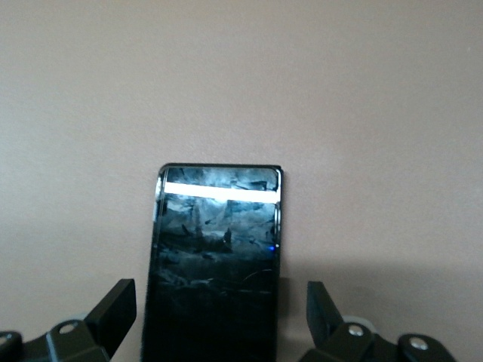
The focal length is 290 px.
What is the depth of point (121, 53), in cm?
19.9
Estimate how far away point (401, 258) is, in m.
0.157
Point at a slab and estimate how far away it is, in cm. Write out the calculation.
Location: (215, 257)
Opposite edges: (150, 261), (279, 266)
Size in the image = sqrt((279 - 150)**2 + (266 - 261)**2) = 129 px
Real size ~ 7.3 cm
Depth = focal length * real size / size in the image = 290 * 7.3 / 129 = 16.4 cm
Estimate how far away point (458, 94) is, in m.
0.166
